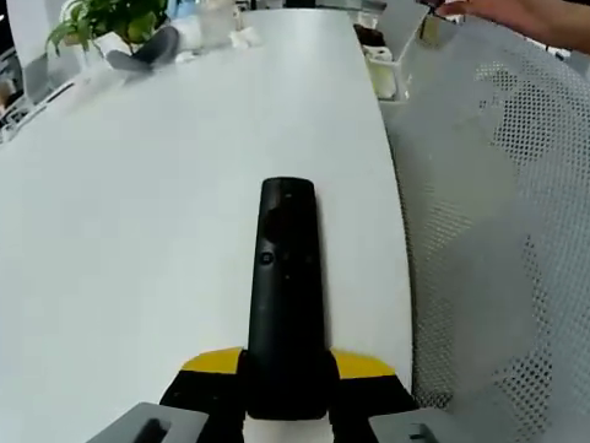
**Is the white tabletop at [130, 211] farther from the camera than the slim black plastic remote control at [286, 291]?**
Yes.

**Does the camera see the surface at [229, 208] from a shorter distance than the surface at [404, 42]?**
Yes.

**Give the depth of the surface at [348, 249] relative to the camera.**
16.0 centimeters.

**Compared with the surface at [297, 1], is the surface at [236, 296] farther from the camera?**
No.

